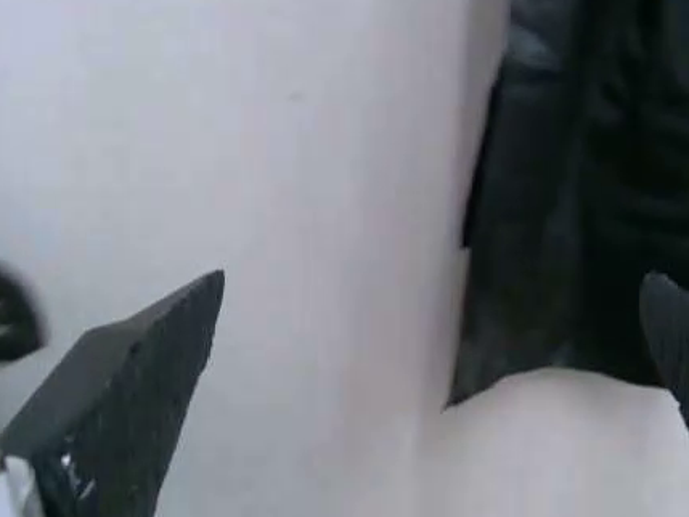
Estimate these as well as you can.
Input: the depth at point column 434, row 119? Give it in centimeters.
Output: 44
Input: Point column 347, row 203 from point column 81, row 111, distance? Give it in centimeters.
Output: 21
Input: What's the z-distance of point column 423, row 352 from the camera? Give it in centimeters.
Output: 50
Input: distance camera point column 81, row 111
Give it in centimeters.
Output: 40
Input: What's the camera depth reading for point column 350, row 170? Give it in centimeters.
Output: 44
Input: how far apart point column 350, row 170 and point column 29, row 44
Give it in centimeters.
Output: 24
